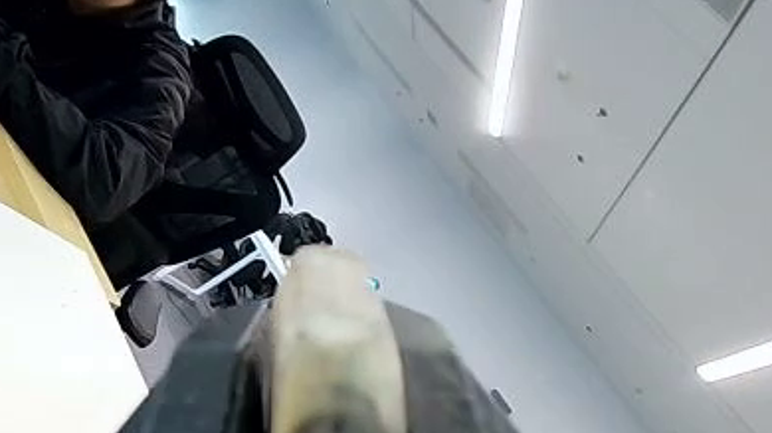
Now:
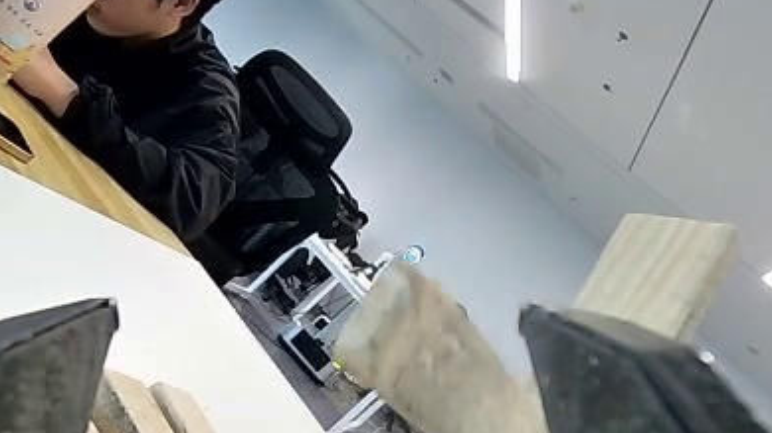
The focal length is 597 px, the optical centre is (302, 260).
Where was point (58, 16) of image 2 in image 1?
out of view
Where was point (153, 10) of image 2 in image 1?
out of view
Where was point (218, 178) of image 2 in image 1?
[144, 158]
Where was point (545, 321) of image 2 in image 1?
on the gripper
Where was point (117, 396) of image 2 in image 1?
out of view
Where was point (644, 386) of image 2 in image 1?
on the gripper
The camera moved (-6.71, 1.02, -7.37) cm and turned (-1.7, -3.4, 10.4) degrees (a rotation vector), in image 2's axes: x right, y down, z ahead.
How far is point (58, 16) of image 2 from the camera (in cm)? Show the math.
Match in image 1: out of view, so can't triangulate
Depth ≈ 59.5 cm
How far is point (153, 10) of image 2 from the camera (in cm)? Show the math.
Match in image 1: out of view, so can't triangulate
Depth ≈ 88.4 cm
